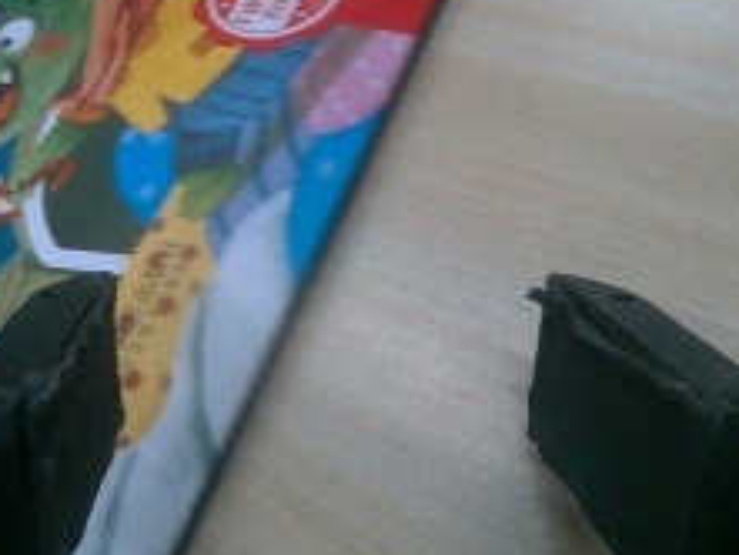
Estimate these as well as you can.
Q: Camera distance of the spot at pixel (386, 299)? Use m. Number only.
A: 0.132
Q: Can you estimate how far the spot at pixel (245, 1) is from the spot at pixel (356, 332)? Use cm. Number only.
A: 8.7
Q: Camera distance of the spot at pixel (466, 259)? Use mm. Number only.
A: 134
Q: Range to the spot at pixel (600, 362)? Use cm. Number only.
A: 8.2
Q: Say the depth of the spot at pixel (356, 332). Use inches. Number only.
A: 5.1
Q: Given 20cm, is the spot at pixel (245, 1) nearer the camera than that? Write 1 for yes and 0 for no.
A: 1
